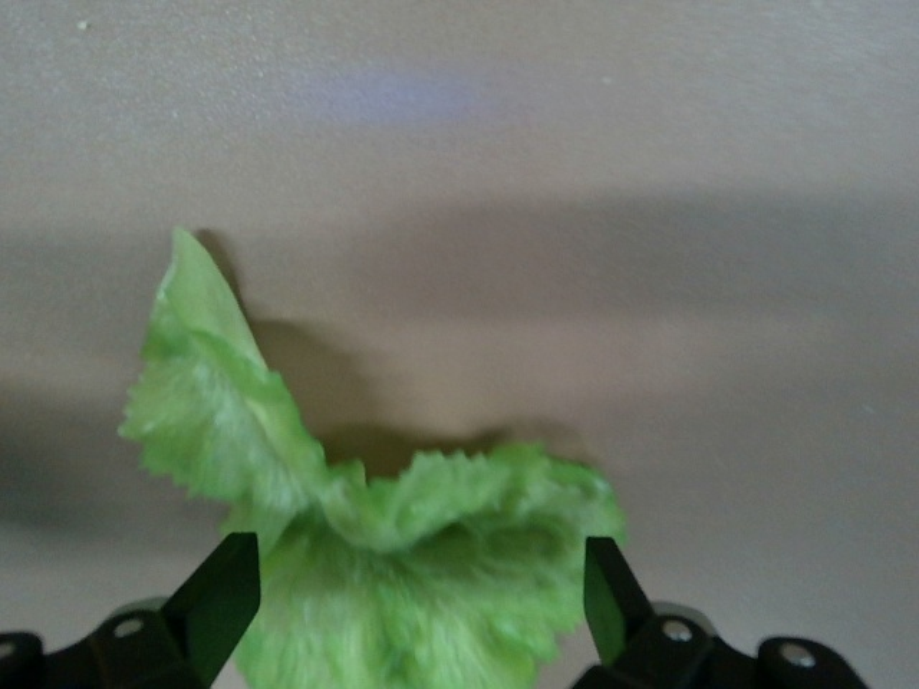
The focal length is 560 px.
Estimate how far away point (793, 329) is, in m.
0.148
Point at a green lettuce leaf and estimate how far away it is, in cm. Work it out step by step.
Location: (432, 577)
Edge pixels: (128, 406), (553, 655)
Span in pixels = sqrt((553 - 128)**2 + (655 - 406)**2) = 493 px
Real span ~ 15.0 cm
Depth = focal length * real span / span in pixels = 560 * 15.0 / 493 = 17.0 cm
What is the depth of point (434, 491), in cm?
13.7
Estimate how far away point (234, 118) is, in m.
0.131
